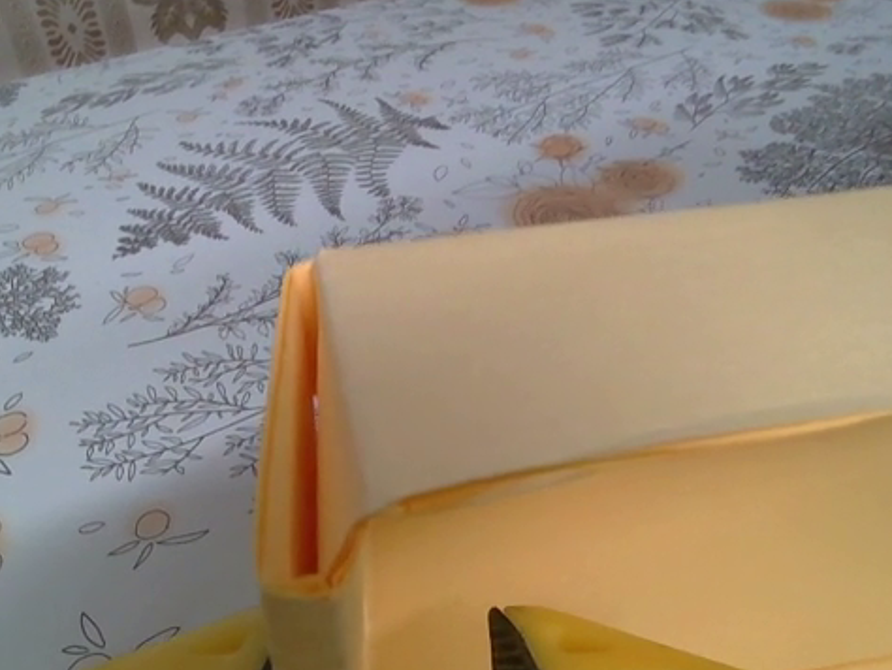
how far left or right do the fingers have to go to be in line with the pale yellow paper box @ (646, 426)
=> 0.019 m to the right, roughly.
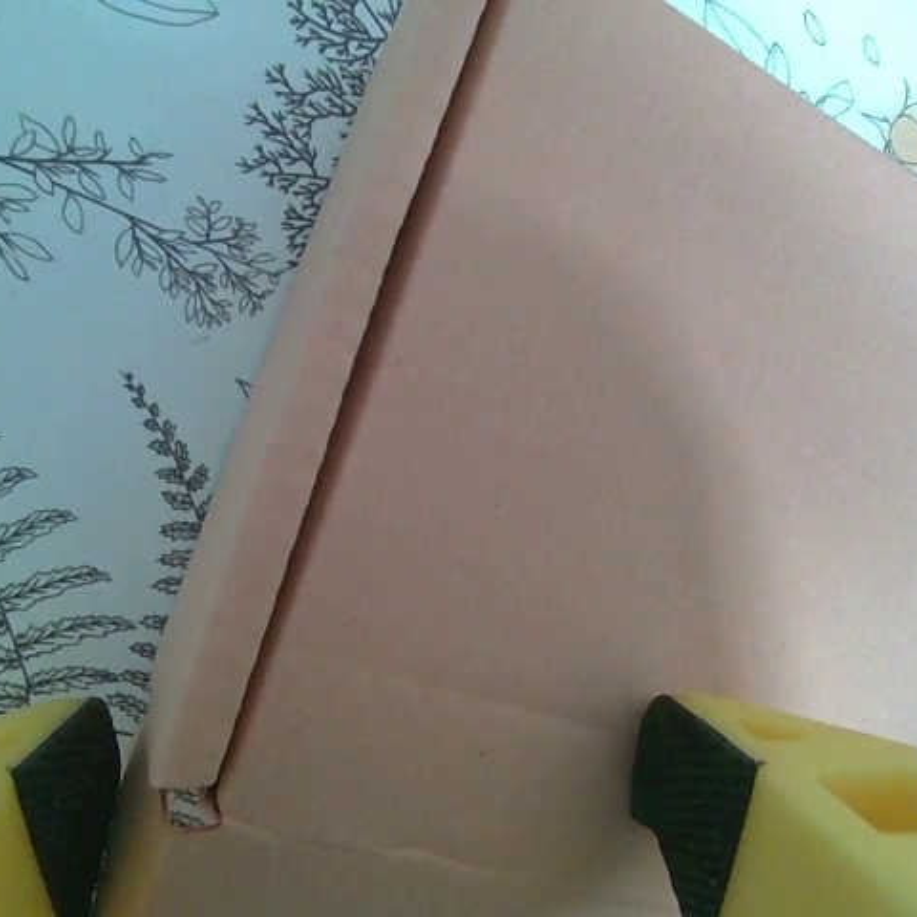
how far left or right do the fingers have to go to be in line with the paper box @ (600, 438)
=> 0.025 m to the right, roughly.
